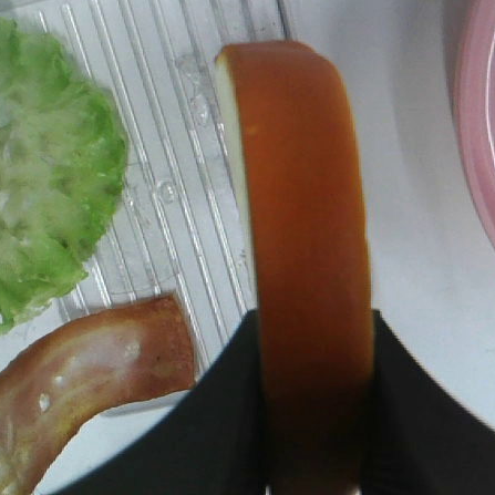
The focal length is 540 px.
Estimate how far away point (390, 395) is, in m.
0.084
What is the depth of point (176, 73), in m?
0.210
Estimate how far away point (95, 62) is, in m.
0.211
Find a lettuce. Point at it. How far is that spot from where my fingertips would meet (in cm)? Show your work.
Where the fingertips would meet: at (308, 348), depth ~ 12.1 cm
Lettuce: at (41, 140), depth ~ 20.6 cm
Forward = object depth - fingertip depth = 20.6 - 12.1 = 8.5 cm
Right of the fingertips ~ -10.0 cm
Down from the fingertips ~ -5.6 cm
Total distance = sqrt(forward**2 + right**2 + down**2) = sqrt(8.5**2 + (-10.0)**2 + (-5.6)**2) = 14.3 cm
